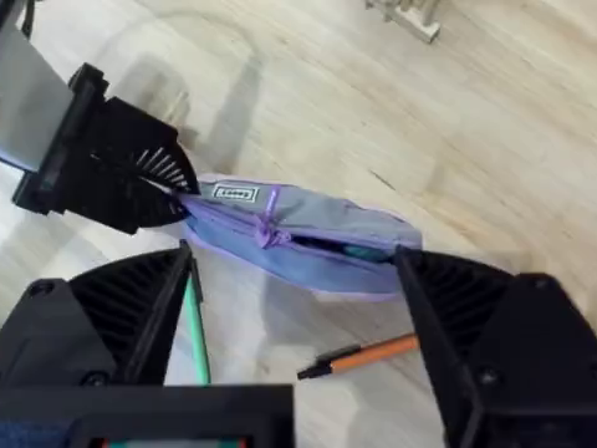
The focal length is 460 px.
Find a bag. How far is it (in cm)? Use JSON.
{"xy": [321, 242], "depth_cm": 35.2}
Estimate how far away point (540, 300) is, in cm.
13.1
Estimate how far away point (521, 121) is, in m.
0.424
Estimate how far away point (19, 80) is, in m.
0.228
